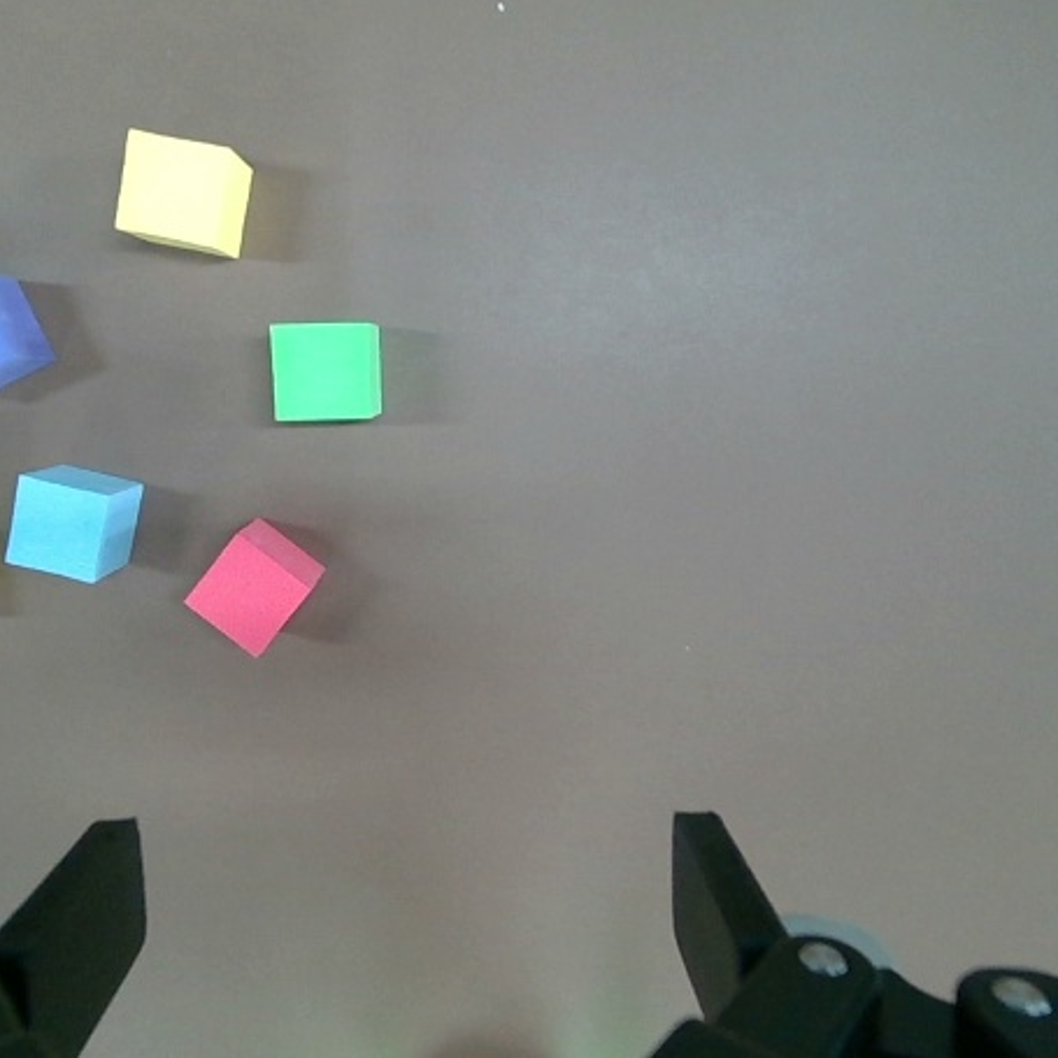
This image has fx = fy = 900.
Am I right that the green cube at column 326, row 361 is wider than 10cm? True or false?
false
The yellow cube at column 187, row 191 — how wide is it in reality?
approx. 7.5cm
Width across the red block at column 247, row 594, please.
approx. 5.8cm
